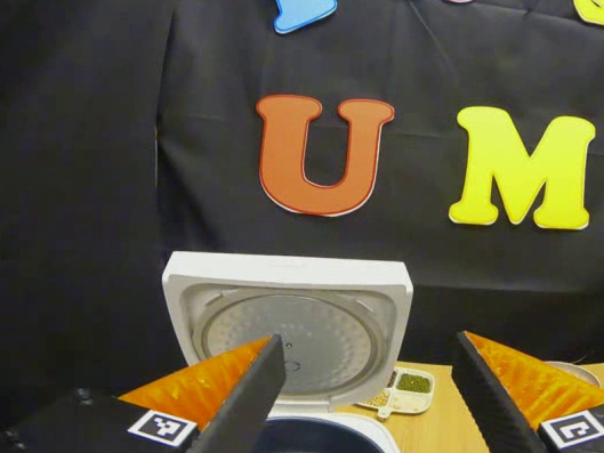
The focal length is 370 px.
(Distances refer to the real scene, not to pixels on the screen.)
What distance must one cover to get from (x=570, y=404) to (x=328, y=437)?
398mm

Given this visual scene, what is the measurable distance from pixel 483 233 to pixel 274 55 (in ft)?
2.248

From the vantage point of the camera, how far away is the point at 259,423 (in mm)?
119

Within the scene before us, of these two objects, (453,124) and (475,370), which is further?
(453,124)

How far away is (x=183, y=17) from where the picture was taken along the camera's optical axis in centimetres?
80.3

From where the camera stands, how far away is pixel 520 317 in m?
0.713

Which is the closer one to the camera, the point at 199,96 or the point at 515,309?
the point at 515,309

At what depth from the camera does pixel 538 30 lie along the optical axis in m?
0.591

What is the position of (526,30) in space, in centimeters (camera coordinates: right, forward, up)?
(49.9, 60.2, 51.3)

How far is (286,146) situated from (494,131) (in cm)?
47.7

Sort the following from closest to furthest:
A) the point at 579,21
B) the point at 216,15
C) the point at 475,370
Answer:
the point at 475,370 → the point at 579,21 → the point at 216,15

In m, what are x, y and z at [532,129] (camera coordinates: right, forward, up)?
(0.501, 0.654, 0.236)

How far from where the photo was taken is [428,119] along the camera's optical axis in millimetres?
725

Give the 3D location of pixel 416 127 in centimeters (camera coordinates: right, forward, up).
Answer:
(24.5, 73.7, 24.6)

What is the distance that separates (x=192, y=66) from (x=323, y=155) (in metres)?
0.439

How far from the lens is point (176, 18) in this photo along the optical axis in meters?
0.805

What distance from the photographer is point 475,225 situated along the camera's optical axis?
0.734 m

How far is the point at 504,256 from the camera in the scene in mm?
716

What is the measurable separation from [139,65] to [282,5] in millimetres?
392

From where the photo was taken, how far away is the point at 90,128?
26.64 inches

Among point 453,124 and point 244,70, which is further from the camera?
point 244,70

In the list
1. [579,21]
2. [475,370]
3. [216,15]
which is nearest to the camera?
[475,370]

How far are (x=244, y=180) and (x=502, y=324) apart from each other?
0.722 m
